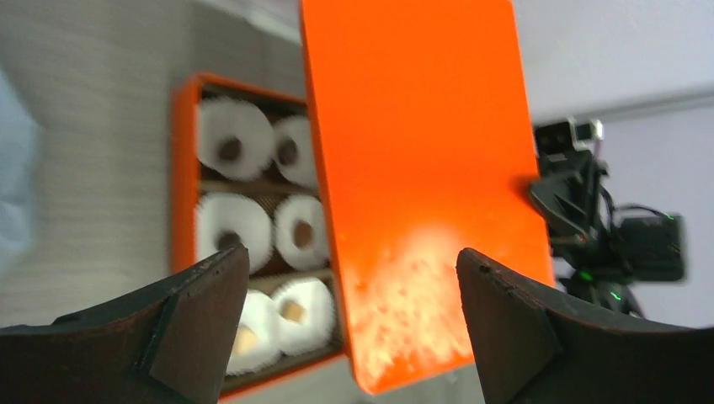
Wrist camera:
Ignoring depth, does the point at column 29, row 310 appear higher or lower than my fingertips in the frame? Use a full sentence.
The point at column 29, row 310 is lower in the frame.

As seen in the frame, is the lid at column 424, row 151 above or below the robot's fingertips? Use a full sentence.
The lid at column 424, row 151 appears above the robot's fingertips in the frame.

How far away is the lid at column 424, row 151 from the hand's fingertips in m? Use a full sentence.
Measured at the fingertips, my distance to the lid is 0.166 meters.

